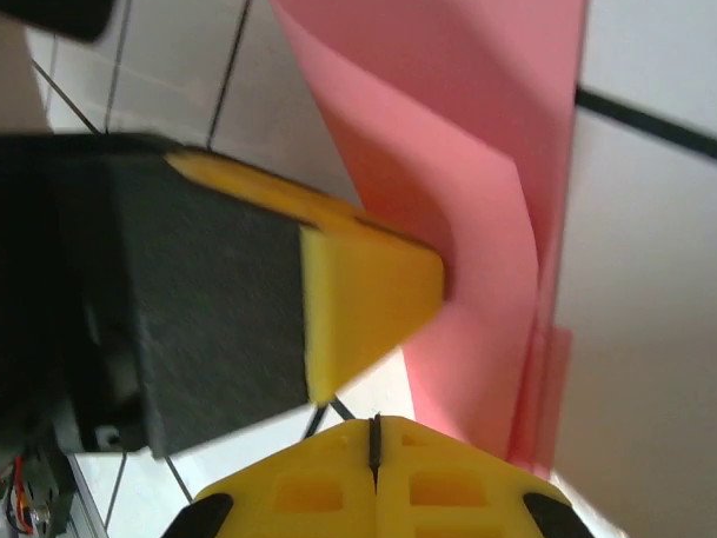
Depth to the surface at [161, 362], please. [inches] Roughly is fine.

About 3 inches

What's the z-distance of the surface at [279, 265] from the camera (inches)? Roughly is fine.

About 3 inches

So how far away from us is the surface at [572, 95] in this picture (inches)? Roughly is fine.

About 4 inches

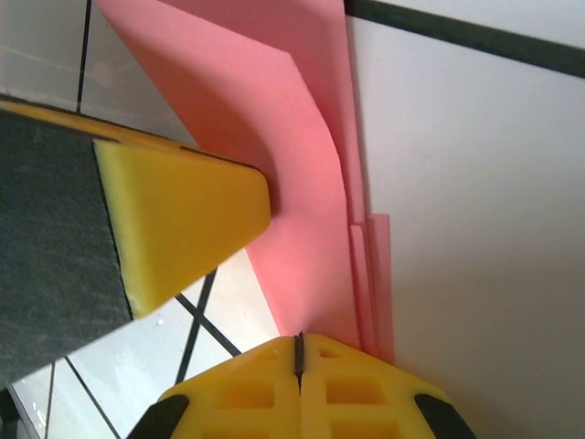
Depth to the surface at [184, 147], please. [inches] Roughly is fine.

About 4 inches

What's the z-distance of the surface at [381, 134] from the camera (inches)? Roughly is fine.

About 3 inches

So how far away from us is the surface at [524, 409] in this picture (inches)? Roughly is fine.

About 3 inches

